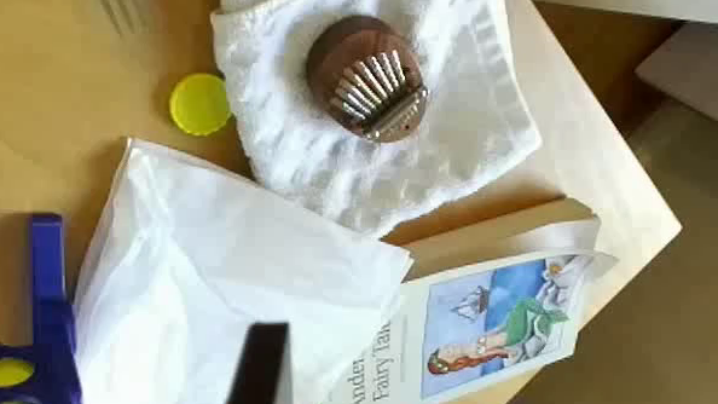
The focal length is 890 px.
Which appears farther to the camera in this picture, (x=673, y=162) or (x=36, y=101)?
(x=673, y=162)

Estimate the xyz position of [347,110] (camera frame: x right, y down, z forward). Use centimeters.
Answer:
(-0.6, -4.5, 44.4)

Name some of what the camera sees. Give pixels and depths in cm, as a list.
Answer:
- small round yellow plastic chip (202, 104): 44.6 cm
- folded white cloth (265, 73): 43.2 cm

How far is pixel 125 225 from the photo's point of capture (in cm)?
44.3

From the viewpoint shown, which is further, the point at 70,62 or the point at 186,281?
the point at 186,281

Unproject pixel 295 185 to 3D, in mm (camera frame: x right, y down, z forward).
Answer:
(-34, -8, 472)

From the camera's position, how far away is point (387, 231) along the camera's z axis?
49.6 cm

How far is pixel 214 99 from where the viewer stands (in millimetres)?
447

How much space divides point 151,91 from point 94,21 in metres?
0.044

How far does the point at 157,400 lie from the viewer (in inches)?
19.68

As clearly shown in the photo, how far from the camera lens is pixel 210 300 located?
48.5cm

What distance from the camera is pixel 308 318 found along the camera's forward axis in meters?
0.491

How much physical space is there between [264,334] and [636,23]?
1.537 metres

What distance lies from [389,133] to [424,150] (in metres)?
0.035

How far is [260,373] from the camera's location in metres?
0.135

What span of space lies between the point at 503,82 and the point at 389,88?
7.1 cm

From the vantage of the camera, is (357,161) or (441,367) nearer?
(357,161)

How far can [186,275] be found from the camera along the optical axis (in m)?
0.472
